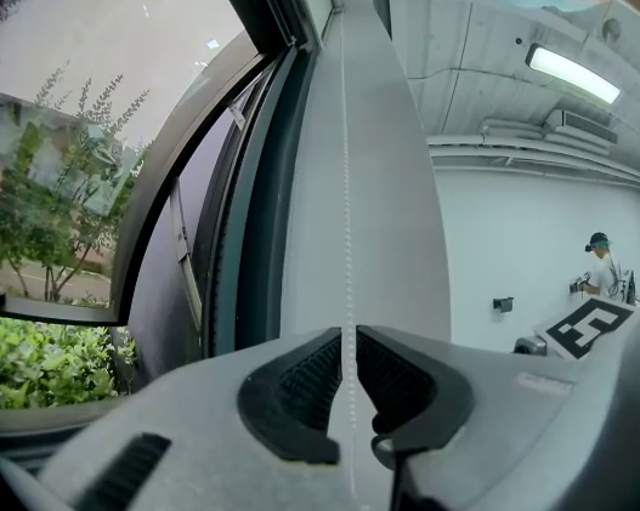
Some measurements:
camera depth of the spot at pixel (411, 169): 23.5cm
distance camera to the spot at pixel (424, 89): 104.1cm
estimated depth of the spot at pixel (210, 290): 20.9cm
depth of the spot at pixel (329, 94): 32.0cm
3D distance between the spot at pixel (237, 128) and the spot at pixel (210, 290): 30.9cm
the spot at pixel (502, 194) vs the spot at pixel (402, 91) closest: The spot at pixel (402, 91)
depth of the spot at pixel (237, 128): 30.3cm
